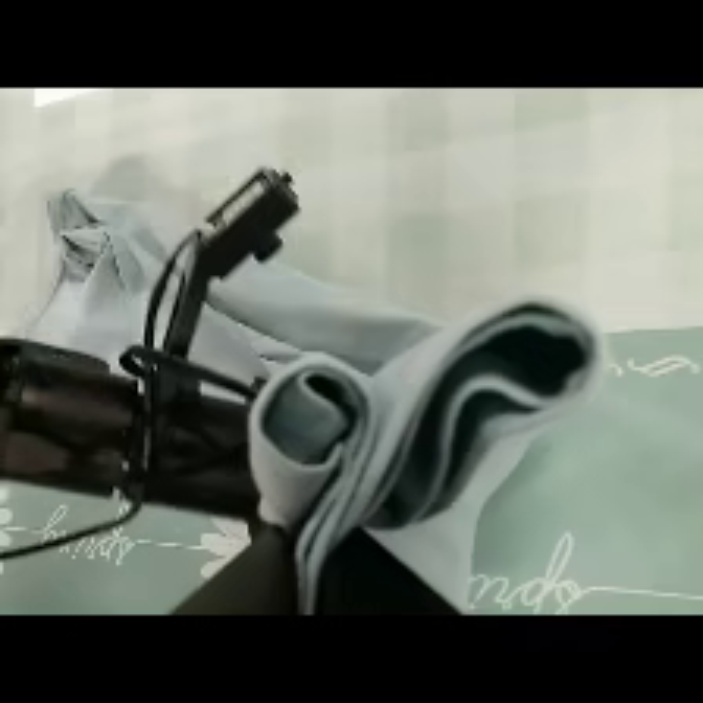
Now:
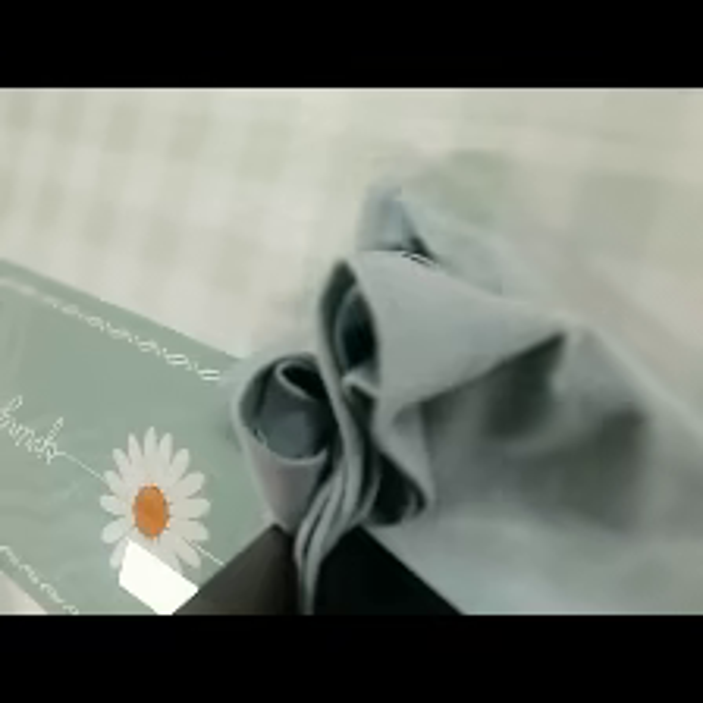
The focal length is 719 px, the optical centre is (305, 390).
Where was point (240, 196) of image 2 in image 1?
out of view
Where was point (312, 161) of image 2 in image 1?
[25, 202]
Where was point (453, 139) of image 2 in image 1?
[109, 152]
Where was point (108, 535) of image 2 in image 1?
out of view
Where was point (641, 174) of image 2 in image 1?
[215, 130]
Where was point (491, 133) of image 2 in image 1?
[129, 139]
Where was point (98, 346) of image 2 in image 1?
out of view
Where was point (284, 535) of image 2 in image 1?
on the gripper
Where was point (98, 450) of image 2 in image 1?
out of view
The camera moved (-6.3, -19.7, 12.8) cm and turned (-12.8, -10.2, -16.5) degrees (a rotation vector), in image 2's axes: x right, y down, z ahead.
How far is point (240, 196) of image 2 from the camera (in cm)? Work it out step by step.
Same point in image 1: out of view, so can't triangulate
Depth by eye ≈ 50.2 cm
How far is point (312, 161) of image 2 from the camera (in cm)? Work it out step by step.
Same point in image 1: (25, 202)
Lens distortion: small
Without the rotation = (25, 202) rotated by (12.8, 10.2, 16.5) degrees = (234, -28)
Parallax in y = -28 − 161 = -189 px
Pixels from centre = -28 − 390 = -418 px
Depth = (focal length × move down − pixels from centre × move ahead) ÷ parallax = (719 × (-19.7) − (-418) × 12.8) ÷ (-189) = (-14164.3 − (-5350.4)) ÷ (-189) = -8813.9 ÷ (-189) = 46.6 cm
